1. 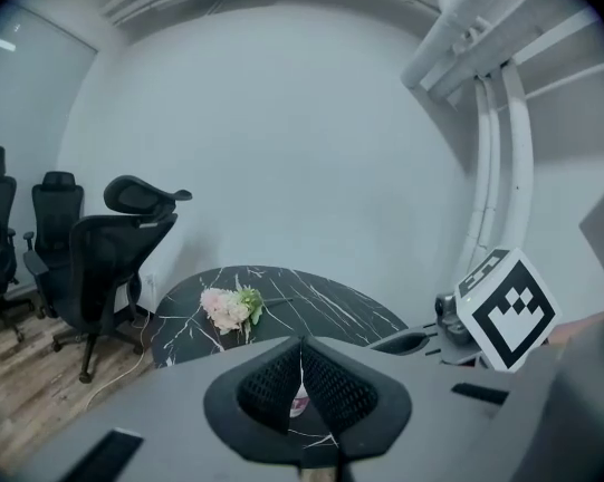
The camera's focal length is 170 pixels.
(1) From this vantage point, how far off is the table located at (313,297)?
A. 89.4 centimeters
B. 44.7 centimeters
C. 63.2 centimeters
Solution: C. 63.2 centimeters
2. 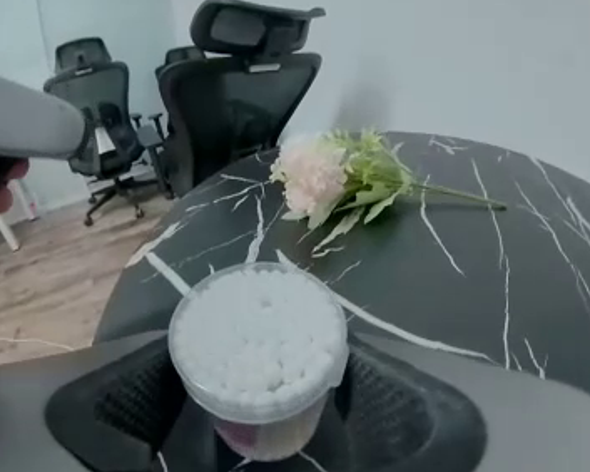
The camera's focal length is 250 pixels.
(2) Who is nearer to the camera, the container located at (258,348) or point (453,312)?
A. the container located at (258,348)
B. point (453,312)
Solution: A. the container located at (258,348)
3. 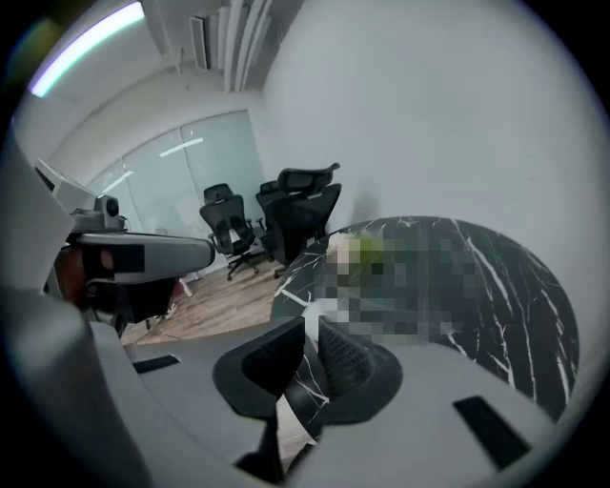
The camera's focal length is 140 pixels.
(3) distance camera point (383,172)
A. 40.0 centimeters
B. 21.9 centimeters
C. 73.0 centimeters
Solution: C. 73.0 centimeters
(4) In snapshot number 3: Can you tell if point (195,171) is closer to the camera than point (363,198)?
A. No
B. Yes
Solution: A. No
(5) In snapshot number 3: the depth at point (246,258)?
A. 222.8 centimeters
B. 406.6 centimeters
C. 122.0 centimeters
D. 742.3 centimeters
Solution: A. 222.8 centimeters
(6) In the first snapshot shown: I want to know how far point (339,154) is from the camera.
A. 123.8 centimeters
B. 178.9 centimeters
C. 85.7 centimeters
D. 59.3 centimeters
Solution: C. 85.7 centimeters
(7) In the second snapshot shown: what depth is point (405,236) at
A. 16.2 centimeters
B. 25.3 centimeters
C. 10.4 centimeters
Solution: B. 25.3 centimeters
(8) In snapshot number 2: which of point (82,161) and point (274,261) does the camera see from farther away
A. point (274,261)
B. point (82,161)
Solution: B. point (82,161)
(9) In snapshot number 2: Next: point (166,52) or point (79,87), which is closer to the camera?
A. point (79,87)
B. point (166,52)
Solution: A. point (79,87)
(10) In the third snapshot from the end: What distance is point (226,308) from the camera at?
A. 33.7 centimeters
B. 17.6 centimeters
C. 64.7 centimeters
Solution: A. 33.7 centimeters
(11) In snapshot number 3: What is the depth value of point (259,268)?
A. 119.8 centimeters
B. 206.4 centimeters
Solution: B. 206.4 centimeters
